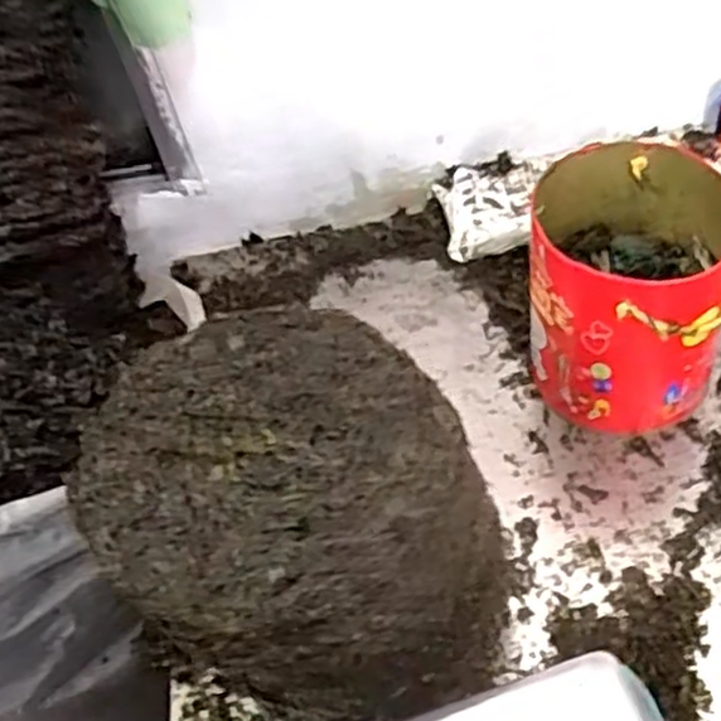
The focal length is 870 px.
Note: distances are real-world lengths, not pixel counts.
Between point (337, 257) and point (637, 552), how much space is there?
1.514 ft

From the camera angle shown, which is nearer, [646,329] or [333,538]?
[333,538]

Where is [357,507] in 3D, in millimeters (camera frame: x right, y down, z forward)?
(0, 76, 443)

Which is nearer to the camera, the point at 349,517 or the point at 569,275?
the point at 349,517

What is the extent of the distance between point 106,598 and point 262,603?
0.923 ft

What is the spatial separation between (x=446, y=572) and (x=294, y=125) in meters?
0.61

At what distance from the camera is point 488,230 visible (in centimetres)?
90.0

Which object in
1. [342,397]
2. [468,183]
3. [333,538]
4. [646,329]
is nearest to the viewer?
[333,538]

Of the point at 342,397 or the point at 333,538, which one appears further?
the point at 342,397

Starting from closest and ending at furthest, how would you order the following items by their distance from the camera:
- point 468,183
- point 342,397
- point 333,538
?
point 333,538 < point 342,397 < point 468,183

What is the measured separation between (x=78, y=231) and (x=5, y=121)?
89 millimetres

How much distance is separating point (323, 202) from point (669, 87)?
0.39 m

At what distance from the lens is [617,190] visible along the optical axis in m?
0.75

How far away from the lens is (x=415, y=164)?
3.158 ft

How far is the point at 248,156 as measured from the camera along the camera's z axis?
0.95 m

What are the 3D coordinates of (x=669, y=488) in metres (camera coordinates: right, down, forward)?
(0.262, 0.109, 0.700)

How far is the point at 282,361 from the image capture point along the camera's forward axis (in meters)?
0.52

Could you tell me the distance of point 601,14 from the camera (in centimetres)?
86.6

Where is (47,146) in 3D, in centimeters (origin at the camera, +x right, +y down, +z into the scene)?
(-22.5, -15.4, 69.8)

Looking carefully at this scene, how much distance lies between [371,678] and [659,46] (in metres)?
0.71

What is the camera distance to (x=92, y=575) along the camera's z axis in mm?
643

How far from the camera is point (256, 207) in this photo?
0.97m

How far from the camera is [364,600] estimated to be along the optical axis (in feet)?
1.43
